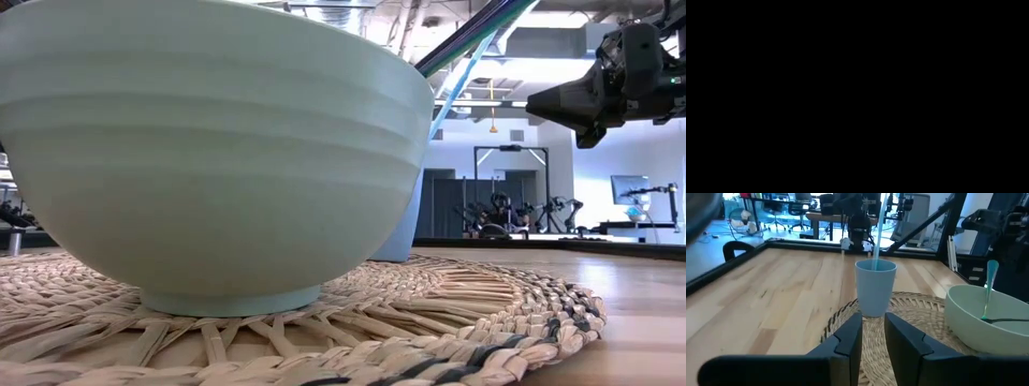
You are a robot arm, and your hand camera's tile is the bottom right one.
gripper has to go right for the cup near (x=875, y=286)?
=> Yes.
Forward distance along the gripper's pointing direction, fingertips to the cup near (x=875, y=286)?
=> Approximately 21.1 cm.
